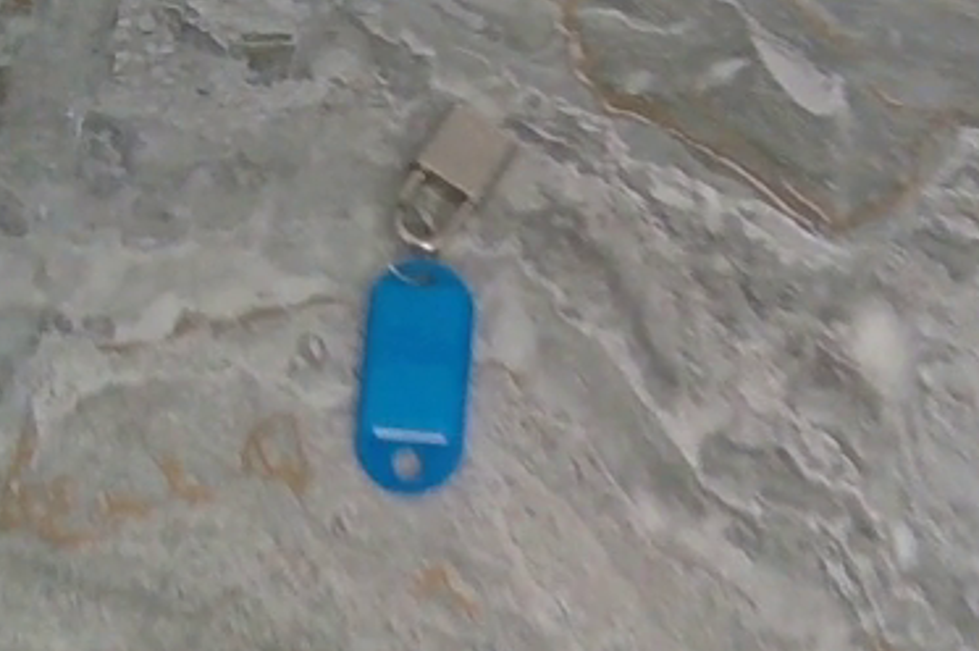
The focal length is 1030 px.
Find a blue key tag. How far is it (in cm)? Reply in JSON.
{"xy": [418, 337], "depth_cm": 21.2}
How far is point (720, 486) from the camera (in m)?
0.228
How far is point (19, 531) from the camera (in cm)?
19.1
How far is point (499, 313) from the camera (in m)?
0.222
